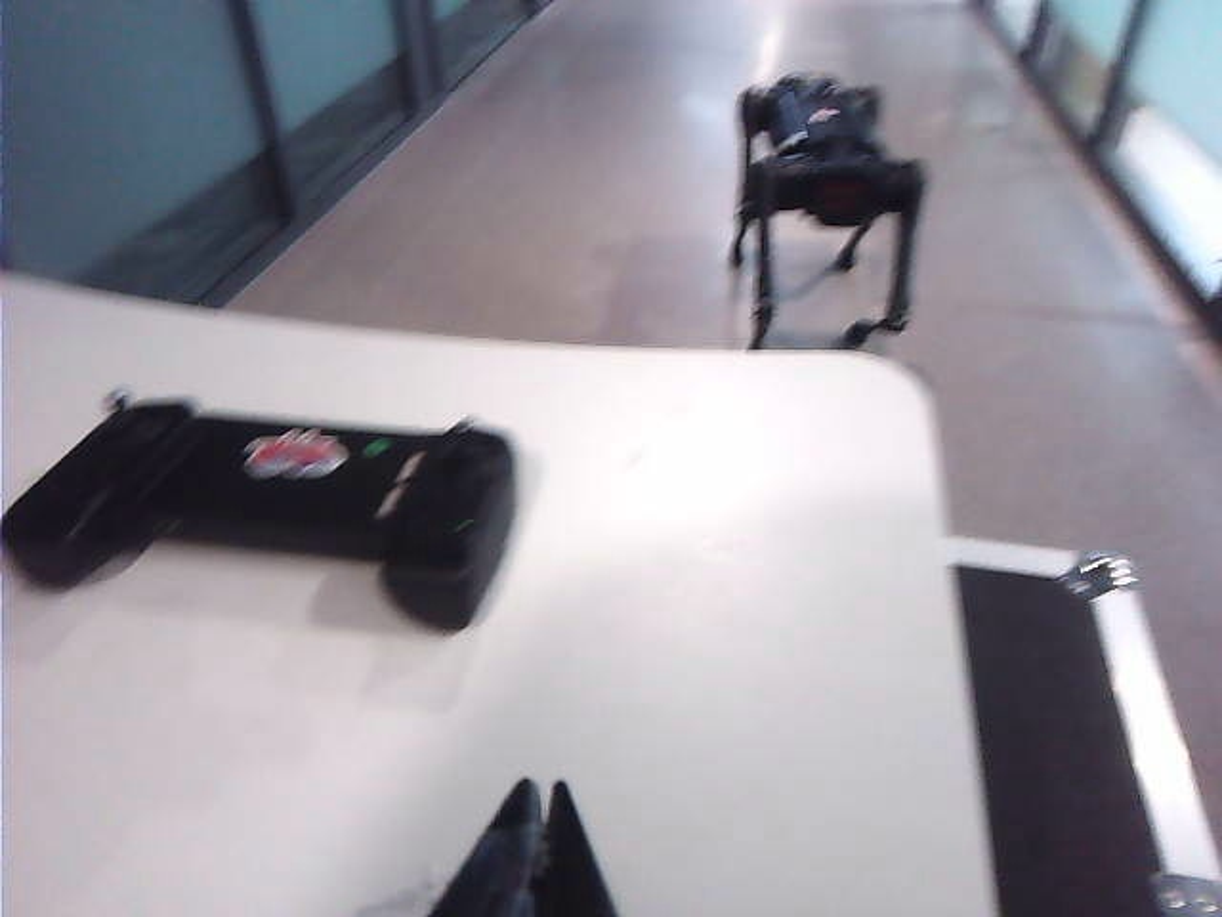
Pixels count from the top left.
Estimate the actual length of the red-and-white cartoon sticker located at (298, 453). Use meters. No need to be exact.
around 0.05 m

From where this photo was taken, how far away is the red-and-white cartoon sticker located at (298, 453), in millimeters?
around 429 mm

